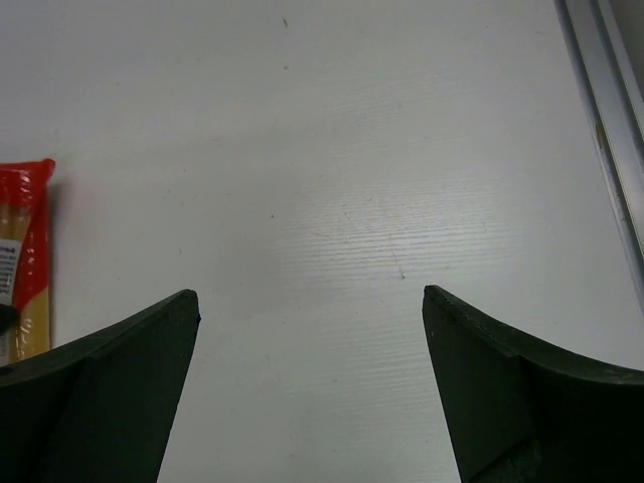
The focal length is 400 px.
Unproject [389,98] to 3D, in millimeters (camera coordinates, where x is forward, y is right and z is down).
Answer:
(369, 61, -136)

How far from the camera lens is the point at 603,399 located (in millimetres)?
53

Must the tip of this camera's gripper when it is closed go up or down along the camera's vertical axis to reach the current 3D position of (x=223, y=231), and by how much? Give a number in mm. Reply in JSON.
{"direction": "up", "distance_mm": 30}

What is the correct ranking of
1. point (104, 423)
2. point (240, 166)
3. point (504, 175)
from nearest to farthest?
point (104, 423) → point (504, 175) → point (240, 166)

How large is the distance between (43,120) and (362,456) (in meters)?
0.437

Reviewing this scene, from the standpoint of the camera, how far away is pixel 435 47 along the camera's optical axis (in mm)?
378

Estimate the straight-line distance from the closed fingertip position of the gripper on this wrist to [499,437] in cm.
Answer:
8.1

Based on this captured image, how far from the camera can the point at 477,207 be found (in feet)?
1.101

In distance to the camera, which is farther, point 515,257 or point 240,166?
point 240,166

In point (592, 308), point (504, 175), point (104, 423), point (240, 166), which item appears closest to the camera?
point (104, 423)

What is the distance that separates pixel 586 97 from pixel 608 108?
0.021 meters

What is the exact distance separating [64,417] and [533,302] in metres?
0.322

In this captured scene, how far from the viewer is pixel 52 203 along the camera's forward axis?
0.375 metres

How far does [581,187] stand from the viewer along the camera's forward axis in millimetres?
332

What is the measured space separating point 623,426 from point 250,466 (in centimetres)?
30.4

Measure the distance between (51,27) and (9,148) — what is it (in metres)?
0.146

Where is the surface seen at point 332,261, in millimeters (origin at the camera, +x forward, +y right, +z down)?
(335, 7, 14)

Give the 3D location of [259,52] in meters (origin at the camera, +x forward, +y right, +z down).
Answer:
(0.395, -0.065, -0.191)

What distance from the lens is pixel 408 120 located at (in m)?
0.361

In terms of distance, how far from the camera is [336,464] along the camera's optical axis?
0.296 metres

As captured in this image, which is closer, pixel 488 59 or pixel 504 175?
pixel 504 175

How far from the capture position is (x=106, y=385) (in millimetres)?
86

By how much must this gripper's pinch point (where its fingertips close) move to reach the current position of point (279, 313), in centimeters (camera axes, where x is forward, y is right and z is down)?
(17.9, -3.2, 3.8)

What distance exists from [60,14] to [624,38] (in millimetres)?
581

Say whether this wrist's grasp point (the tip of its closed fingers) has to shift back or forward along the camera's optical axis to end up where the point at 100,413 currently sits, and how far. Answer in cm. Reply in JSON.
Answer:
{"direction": "back", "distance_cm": 6.6}

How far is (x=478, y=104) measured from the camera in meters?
0.359

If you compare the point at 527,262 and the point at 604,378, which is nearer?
the point at 604,378
